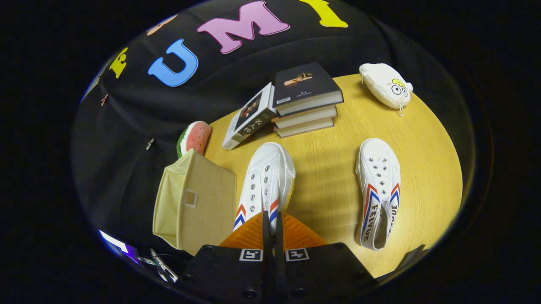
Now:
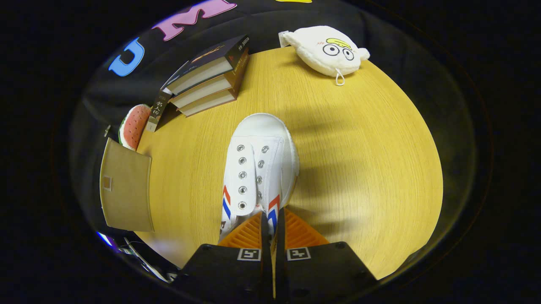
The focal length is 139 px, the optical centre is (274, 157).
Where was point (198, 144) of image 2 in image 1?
[310, 161]
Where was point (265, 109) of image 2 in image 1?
[364, 134]
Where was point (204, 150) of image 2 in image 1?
[321, 166]
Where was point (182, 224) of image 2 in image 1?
hidden
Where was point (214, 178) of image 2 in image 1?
[339, 187]
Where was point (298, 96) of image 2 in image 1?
[381, 125]
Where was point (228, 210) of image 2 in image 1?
[378, 198]
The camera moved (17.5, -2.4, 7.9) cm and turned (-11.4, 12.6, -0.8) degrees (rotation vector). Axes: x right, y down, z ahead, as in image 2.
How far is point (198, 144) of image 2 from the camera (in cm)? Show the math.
Same point in image 1: (310, 161)
Lens distortion: too large to triangulate
Depth by eye ≈ 25.9 cm
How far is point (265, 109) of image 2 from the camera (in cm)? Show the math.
Same point in image 1: (364, 134)
Lens distortion: too large to triangulate
Depth by eye ≈ 23.7 cm
